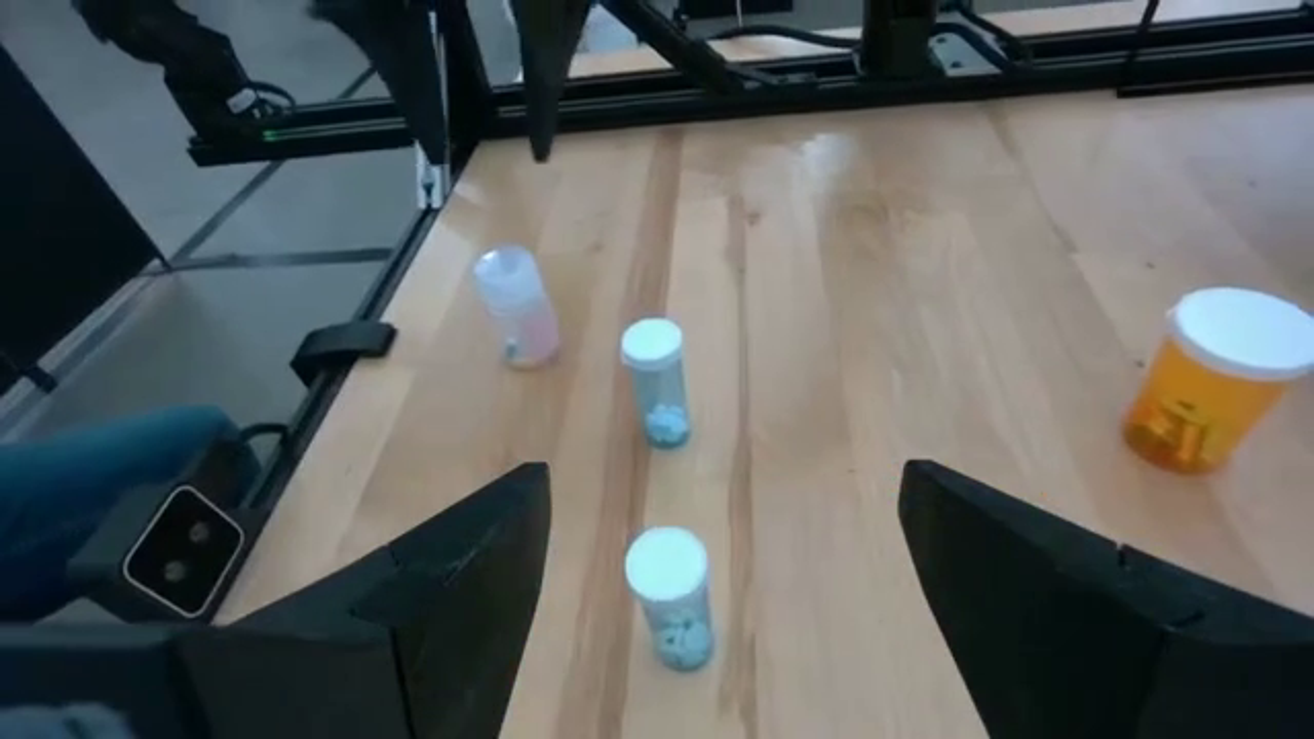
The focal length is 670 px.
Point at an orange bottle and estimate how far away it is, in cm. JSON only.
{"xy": [1239, 345], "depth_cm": 23.5}
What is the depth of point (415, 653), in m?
0.061
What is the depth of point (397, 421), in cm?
35.3
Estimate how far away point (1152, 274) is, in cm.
36.2
